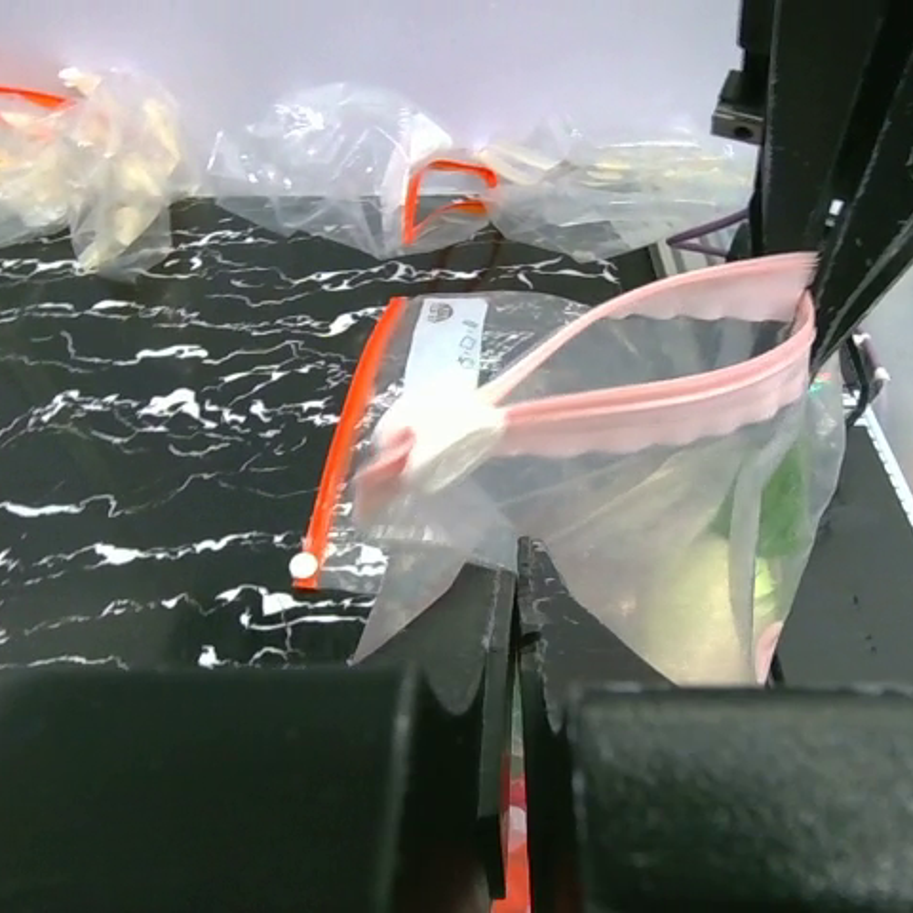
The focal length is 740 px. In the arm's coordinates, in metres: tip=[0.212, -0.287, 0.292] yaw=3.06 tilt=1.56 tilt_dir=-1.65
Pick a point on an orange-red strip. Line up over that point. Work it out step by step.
Orange-red strip: at (352, 428)
Where the gripper would land: (507, 861)
Error right in the picture ≈ -0.115 m
Error up in the picture ≈ 0.263 m
Picture right, in the arm's axes = (cos(yaw), sin(yaw)) = (cos(3.06), sin(3.06)) = (-0.997, 0.082)
Picture up, in the arm's axes = (-sin(yaw), cos(yaw)) = (-0.082, -0.997)
Move = error right × picture right + error up × picture up = -0.115 × (-0.997, 0.082) + 0.263 × (-0.082, -0.997) = (0.093, -0.272) m
Goal = tip + move = (0.212, -0.287) + (0.093, -0.272) = (0.305, -0.559) m
Distance to move = √(0.093² + (-0.272)²) = 0.287 m
Lined up to begin with (within 0.02 m)? 0.287 ≥ 0.02, so no
